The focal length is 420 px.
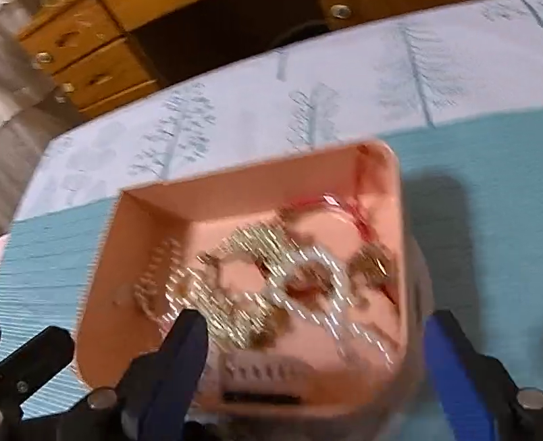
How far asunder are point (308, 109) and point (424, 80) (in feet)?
0.292

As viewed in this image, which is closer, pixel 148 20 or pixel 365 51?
pixel 365 51

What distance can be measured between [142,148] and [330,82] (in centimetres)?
18.4

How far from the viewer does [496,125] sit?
221 millimetres

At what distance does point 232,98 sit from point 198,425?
10.41 inches

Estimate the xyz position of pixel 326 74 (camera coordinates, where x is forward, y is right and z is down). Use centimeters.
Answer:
(31.5, 4.3, -11.7)

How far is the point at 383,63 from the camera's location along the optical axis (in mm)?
295

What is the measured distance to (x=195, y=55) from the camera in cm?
121.3

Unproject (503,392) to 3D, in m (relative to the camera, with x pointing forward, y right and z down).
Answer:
(0.072, 0.048, 0.037)

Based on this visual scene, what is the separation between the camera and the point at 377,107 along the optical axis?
10.68 inches

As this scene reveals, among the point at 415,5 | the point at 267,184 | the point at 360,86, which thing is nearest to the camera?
the point at 267,184

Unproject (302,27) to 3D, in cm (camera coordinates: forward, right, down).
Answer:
(120.8, 8.7, -61.2)

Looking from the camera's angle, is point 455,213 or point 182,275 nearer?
point 455,213

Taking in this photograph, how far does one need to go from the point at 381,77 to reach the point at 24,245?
1.259 ft

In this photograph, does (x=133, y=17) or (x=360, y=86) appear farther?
(x=133, y=17)

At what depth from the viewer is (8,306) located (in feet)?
1.124

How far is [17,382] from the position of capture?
13.4 cm

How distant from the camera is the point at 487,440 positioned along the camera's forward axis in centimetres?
6.4

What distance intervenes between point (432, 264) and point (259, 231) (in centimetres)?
9.6

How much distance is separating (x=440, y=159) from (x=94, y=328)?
8.86 inches

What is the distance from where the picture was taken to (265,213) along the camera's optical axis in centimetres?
25.7

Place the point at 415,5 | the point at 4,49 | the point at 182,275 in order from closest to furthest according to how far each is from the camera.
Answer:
the point at 182,275
the point at 415,5
the point at 4,49

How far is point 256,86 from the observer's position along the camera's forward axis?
1.136ft
